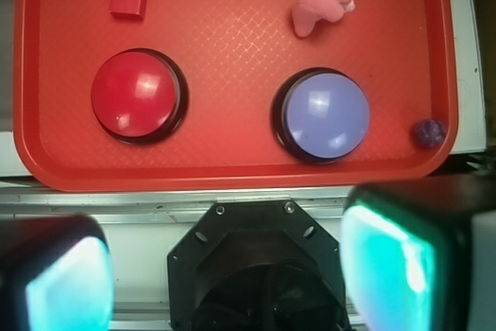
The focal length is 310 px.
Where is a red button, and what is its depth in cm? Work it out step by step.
Location: (136, 93)
Opposite edges: (138, 49), (138, 143)
Apparent span = 143 - 49 = 94 px
Real span: about 8.0 cm
Distance from the camera = focal length * real span / apparent span = 310 * 8.0 / 94 = 26.4 cm
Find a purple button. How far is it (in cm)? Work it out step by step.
Location: (324, 113)
Opposite edges: (324, 70), (324, 162)
Apparent span = 162 - 70 = 92 px
Real span: about 7.7 cm
Distance from the camera = focal length * real span / apparent span = 310 * 7.7 / 92 = 25.9 cm
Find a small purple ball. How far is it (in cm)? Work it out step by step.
Location: (428, 132)
Opposite edges: (413, 133), (446, 133)
Apparent span = 446 - 413 = 33 px
Real span: about 2.8 cm
Distance from the camera = focal length * real span / apparent span = 310 * 2.8 / 33 = 26.3 cm
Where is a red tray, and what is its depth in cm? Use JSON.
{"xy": [216, 164], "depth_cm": 28.6}
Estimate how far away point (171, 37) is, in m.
0.29
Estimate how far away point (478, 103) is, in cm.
29.6
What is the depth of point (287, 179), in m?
0.28
